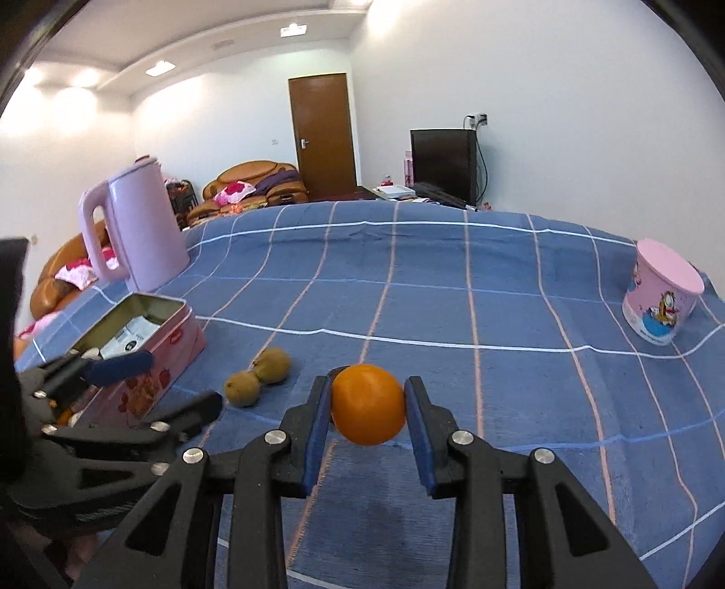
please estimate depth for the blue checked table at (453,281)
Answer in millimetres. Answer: The depth is 294 millimetres.
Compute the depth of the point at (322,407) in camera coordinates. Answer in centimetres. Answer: It's about 9.7 centimetres away.
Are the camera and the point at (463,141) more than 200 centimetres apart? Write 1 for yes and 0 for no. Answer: 0
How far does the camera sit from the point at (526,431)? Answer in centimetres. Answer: Roughly 14.2 centimetres from the viewpoint.
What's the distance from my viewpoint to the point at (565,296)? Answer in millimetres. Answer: 255 millimetres or so.
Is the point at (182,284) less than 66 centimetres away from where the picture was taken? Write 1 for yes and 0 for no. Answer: 1
